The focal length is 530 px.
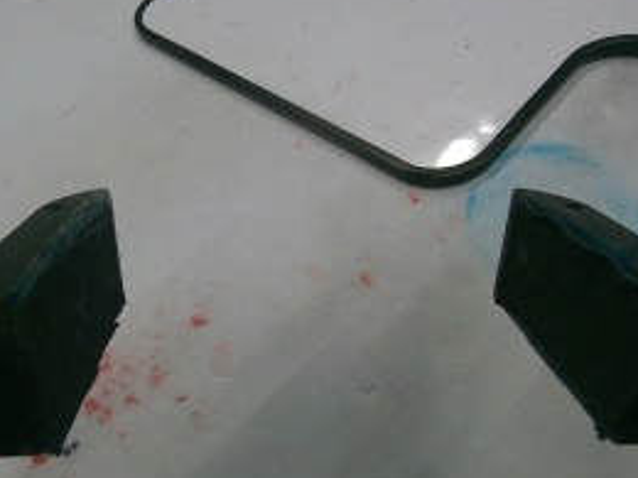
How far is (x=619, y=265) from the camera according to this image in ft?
0.254

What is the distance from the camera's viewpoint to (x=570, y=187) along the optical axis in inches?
5.86

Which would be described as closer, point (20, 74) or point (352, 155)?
point (352, 155)

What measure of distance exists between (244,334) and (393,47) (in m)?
0.111

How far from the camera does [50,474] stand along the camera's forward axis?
0.121 metres

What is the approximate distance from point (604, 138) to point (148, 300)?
0.448 ft

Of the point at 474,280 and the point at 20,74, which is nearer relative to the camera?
the point at 474,280

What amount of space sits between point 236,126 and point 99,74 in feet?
0.227

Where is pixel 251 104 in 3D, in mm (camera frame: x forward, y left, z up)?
(183, 23, 46)

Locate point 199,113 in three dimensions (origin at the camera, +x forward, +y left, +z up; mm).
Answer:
(185, 42, 44)

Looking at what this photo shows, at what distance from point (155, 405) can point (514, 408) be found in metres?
0.084

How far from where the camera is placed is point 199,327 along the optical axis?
13.9 cm

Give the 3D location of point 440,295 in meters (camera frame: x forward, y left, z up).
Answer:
(0.136, -0.030, -0.014)

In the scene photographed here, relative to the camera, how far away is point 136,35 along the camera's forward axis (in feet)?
0.707

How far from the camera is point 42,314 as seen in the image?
0.075 m

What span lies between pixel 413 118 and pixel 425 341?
0.233ft

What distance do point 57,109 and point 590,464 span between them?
0.201m

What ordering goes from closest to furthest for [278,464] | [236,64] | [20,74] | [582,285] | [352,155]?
[582,285] < [278,464] < [352,155] < [236,64] < [20,74]

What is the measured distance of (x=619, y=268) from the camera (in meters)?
0.077

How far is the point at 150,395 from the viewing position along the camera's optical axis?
13.0cm

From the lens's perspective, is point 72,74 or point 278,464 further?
point 72,74

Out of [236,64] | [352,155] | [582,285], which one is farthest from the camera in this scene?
[236,64]

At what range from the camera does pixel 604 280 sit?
0.080 m
